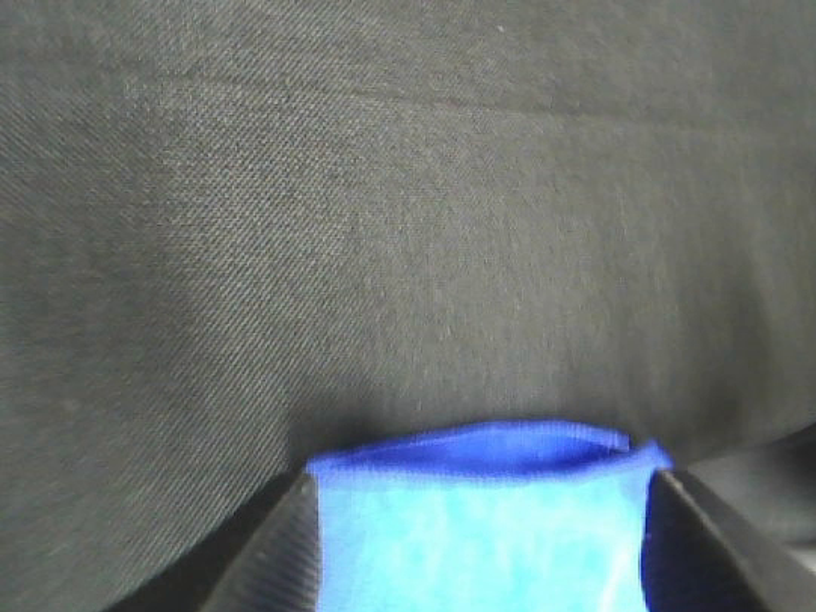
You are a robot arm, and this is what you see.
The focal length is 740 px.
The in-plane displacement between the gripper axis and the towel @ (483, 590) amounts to 0.1 inches right and 5.0 inches down.
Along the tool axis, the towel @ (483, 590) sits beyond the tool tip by 5.3 inches.
